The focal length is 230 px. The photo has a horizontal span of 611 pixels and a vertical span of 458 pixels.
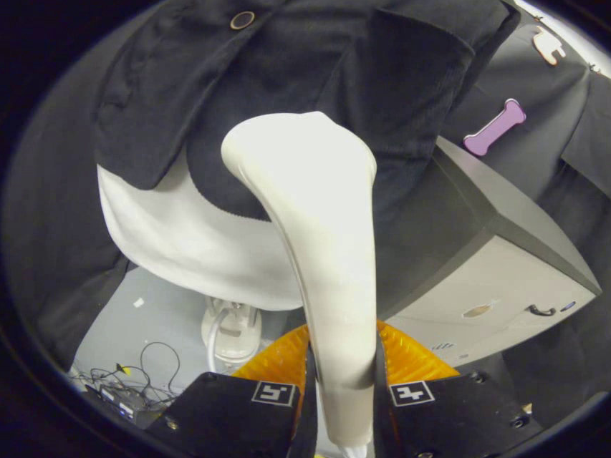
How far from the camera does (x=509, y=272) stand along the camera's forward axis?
148 millimetres

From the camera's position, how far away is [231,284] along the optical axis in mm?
277

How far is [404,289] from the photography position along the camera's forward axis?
195mm

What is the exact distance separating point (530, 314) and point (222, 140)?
468mm

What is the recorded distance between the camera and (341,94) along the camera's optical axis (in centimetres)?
14.4

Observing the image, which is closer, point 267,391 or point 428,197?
point 267,391

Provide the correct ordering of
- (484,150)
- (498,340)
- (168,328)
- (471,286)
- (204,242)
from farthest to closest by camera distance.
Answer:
(168,328) → (484,150) → (498,340) → (204,242) → (471,286)

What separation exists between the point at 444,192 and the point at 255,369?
7.68 inches

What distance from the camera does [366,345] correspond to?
97 mm

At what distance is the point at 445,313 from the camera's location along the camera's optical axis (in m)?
0.20

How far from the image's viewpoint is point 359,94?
143 millimetres

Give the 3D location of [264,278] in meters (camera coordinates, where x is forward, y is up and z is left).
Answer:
(0.268, -0.066, 0.050)

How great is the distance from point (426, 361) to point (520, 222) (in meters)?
0.14

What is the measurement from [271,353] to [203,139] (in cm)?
18.1

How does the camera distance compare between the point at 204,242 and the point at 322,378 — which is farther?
the point at 204,242

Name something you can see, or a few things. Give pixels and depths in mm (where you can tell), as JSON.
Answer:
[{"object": "white form", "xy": [185, 242], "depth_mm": 241}, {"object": "dark garment", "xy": [285, 49]}, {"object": "steamer", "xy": [321, 242]}]

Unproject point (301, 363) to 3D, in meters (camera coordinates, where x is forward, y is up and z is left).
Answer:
(0.089, -0.069, 0.005)

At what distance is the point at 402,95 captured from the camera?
13.9cm
